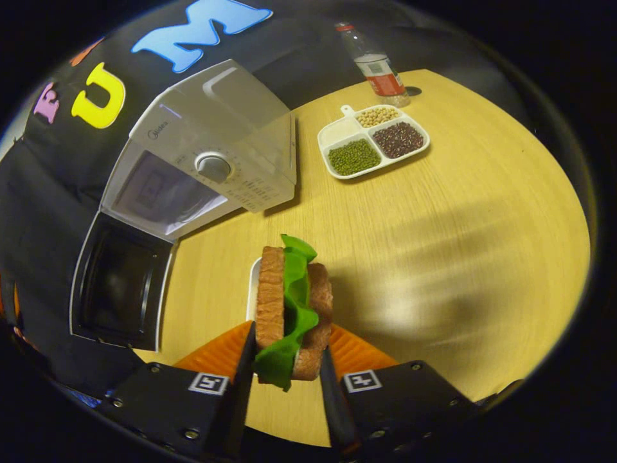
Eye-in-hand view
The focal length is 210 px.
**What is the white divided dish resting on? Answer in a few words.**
On the wooden table

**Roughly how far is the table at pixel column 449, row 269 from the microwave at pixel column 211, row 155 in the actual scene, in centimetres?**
27.5cm

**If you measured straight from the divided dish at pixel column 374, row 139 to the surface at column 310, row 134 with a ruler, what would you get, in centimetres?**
15.7cm

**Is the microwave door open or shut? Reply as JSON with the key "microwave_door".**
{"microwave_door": "open"}

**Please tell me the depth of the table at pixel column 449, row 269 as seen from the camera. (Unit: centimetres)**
15.6cm

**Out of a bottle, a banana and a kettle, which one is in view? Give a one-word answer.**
Bottle

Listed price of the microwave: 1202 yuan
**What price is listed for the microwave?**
The microwave is listed at 1202 yuan.

